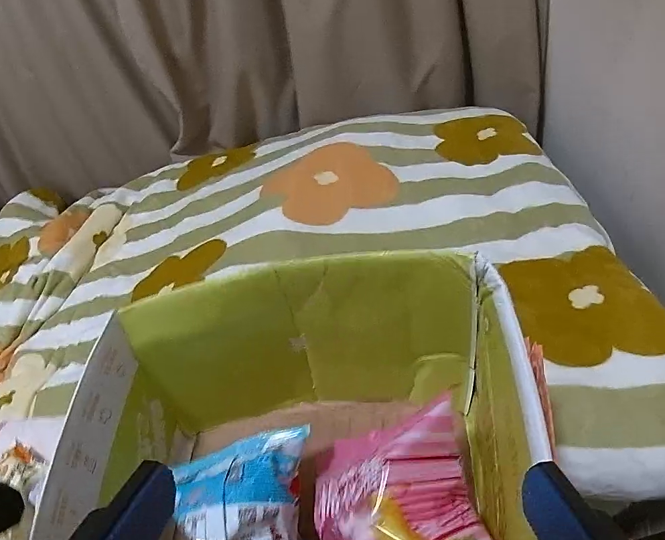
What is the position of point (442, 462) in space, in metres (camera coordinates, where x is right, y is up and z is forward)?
(0.058, -0.099, 0.191)

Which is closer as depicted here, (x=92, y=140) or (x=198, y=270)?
(x=198, y=270)

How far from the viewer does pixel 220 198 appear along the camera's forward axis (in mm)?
975

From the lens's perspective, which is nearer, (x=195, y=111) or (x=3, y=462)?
(x=3, y=462)

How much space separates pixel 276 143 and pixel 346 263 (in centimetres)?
100.0

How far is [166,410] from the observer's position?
28.3 cm

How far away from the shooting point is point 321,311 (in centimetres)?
26.5

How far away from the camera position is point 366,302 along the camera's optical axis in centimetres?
25.7

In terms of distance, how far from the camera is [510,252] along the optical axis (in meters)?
0.62

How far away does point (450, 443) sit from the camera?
19.7 centimetres

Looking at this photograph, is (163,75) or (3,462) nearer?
(3,462)

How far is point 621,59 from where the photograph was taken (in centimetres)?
62.7

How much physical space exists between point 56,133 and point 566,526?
171.4cm

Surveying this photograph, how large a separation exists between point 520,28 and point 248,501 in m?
1.29

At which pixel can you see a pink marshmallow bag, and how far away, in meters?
(404, 514), 0.167 meters

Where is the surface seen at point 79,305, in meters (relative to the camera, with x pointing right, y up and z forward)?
(-0.617, -0.058, 0.865)

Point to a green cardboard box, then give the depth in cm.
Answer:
(290, 305), 26.4 cm

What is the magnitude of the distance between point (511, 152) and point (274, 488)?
0.88 m

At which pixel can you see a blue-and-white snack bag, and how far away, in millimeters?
[246, 534], 184 millimeters

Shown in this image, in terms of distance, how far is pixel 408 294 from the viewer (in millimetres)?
248
